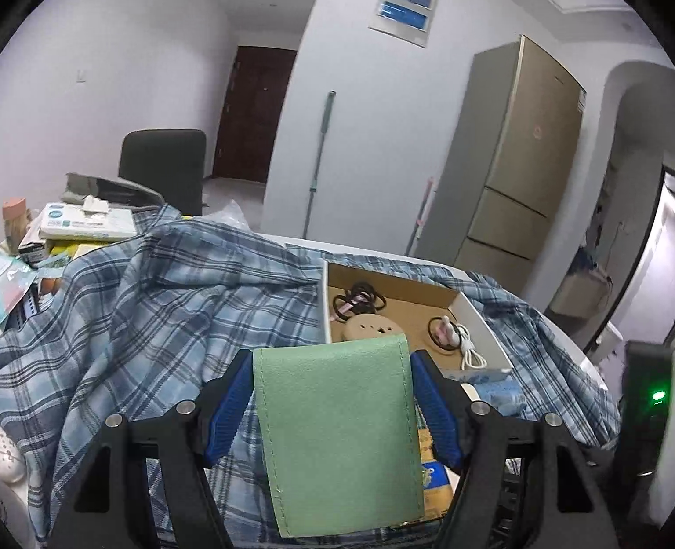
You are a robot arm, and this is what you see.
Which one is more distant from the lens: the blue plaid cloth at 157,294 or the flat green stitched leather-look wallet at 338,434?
The more distant is the blue plaid cloth.
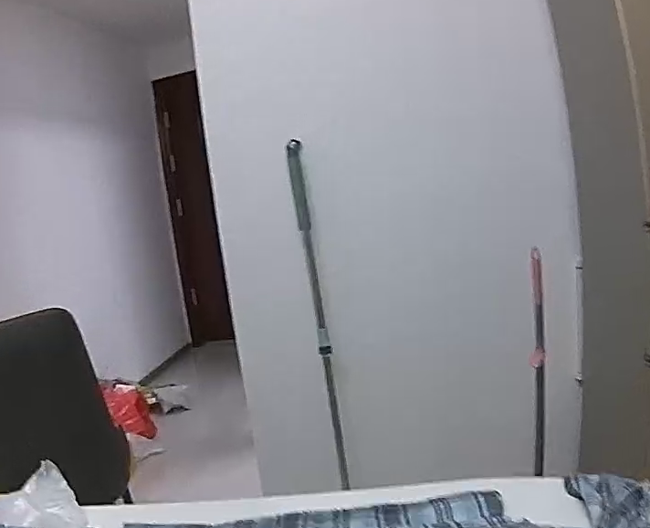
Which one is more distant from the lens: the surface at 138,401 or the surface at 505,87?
The more distant is the surface at 138,401.
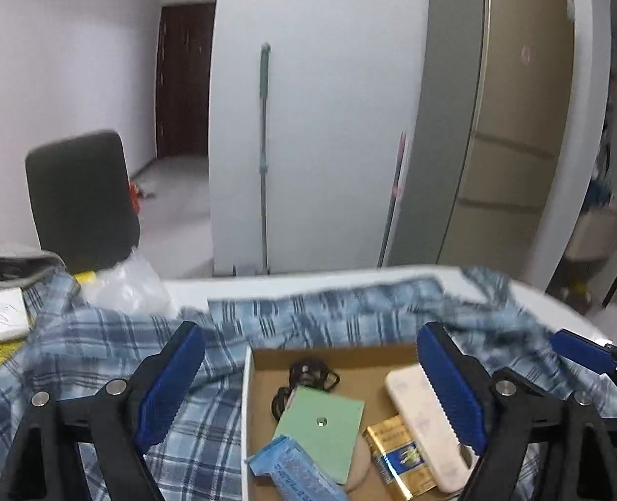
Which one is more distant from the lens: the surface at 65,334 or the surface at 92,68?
The more distant is the surface at 92,68.
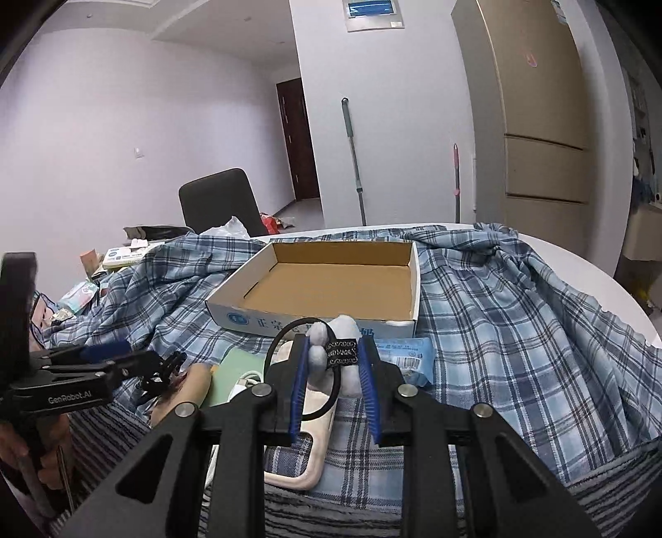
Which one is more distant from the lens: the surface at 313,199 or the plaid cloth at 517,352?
The more distant is the surface at 313,199.
